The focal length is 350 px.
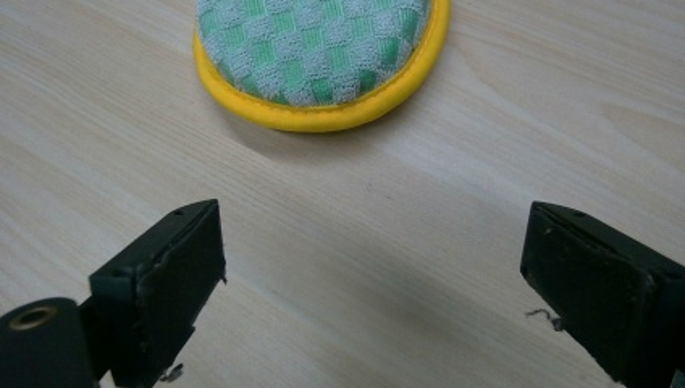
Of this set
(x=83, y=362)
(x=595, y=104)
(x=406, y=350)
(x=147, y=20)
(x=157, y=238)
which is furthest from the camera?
(x=147, y=20)

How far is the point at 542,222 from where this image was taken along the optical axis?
0.083 metres

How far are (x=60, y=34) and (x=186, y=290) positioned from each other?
7.86 inches

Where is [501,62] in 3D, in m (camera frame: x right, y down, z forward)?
(0.076, -0.063, 0.167)

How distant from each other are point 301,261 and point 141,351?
8.8cm

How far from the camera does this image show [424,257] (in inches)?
5.73

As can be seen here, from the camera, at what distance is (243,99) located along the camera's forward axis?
0.150 m

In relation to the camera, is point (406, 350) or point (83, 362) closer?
point (83, 362)

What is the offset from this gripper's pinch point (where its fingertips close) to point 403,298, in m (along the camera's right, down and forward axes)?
(0.016, 0.036, 0.029)

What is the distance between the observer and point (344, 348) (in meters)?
0.138

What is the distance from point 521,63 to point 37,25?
258 millimetres

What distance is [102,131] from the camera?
0.567 feet

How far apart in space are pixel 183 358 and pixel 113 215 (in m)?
0.072

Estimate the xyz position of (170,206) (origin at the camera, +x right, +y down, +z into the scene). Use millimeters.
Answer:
(-78, 6, 160)

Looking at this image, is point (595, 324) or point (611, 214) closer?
point (595, 324)

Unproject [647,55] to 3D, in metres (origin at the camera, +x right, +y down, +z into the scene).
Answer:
(0.142, -0.064, 0.162)

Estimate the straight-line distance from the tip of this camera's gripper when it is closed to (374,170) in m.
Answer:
0.048

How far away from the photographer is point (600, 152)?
0.498 feet

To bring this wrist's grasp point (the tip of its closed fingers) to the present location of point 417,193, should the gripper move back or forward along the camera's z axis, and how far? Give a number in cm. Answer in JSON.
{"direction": "forward", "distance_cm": 4.1}

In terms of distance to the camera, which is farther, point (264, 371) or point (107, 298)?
point (264, 371)

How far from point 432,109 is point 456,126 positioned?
1.4cm

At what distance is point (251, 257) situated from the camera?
0.151m

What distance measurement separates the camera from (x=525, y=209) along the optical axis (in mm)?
148

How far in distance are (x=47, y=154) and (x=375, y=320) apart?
17.6cm

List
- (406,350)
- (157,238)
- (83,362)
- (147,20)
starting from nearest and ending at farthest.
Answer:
(83,362) < (157,238) < (406,350) < (147,20)

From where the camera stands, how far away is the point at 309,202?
0.510 feet

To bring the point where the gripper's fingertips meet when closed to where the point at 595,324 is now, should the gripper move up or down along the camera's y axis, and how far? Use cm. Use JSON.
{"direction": "down", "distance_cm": 2.0}
